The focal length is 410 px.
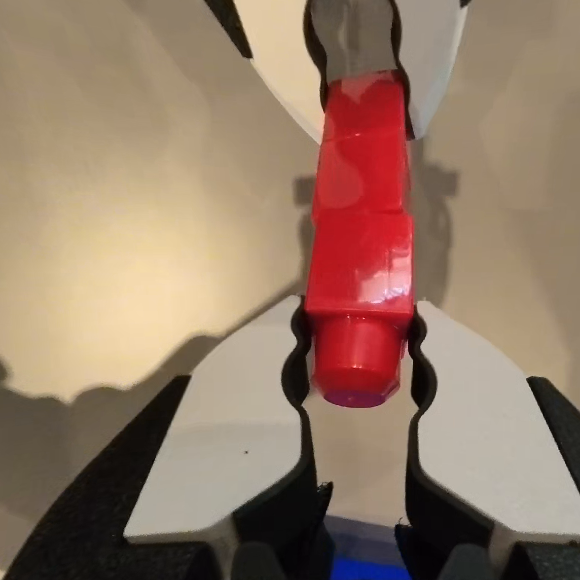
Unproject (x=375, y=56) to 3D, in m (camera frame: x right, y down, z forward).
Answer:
(0.056, -0.139, 0.259)

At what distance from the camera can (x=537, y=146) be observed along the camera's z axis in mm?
276

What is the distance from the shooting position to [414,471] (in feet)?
0.213

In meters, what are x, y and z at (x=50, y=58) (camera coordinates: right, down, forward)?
(-0.118, -0.116, 0.253)

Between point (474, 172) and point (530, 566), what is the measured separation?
0.276 meters

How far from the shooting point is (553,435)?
0.067 metres

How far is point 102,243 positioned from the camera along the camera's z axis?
273 mm

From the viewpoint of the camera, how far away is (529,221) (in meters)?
0.287

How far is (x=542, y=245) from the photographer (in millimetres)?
292

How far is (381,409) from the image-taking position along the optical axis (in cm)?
31.2

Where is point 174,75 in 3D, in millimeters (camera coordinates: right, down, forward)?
(-59, -116, 257)

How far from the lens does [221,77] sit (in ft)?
0.846

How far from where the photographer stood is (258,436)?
7.7cm
